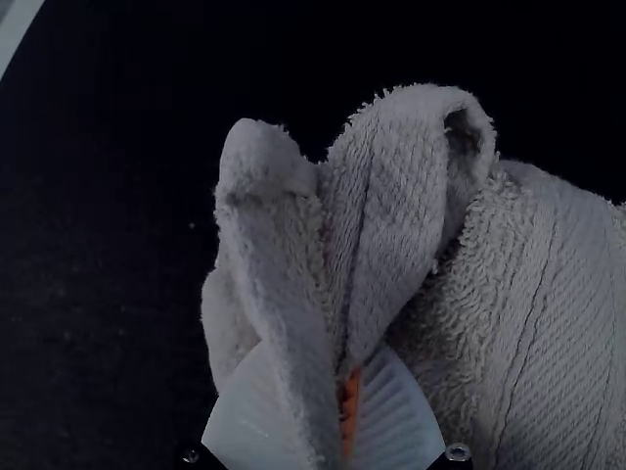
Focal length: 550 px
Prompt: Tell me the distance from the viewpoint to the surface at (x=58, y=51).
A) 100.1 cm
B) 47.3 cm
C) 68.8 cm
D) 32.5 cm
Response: D

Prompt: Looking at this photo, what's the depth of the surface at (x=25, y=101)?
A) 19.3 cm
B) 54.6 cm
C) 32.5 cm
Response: C

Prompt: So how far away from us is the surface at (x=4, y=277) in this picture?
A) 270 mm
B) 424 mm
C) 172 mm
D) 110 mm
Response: A

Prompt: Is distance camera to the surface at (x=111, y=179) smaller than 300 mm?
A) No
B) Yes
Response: B

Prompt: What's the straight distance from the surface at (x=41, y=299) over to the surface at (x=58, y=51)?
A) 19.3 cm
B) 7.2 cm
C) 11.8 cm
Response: A

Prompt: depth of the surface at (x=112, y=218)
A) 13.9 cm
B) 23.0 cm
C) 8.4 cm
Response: B

